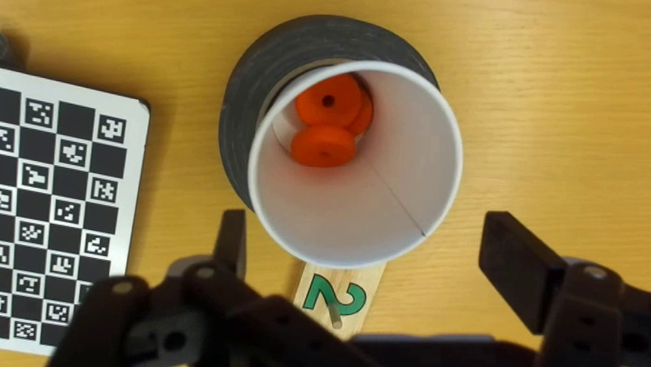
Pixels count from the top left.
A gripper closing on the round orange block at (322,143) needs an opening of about 0.04 meters.
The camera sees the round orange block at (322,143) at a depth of 0.27 meters.
